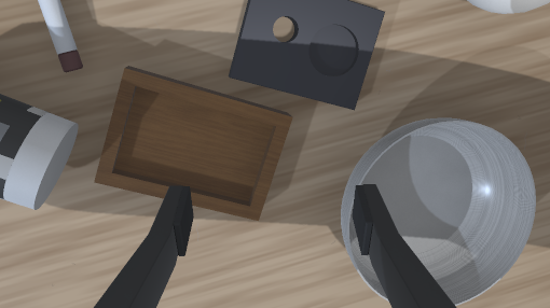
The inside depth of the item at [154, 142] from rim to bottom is 8 mm.
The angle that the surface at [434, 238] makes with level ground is 0 deg.
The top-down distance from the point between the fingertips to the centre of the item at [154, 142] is 29 mm.
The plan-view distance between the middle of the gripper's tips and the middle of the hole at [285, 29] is 69 mm.
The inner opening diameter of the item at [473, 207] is 119 mm.
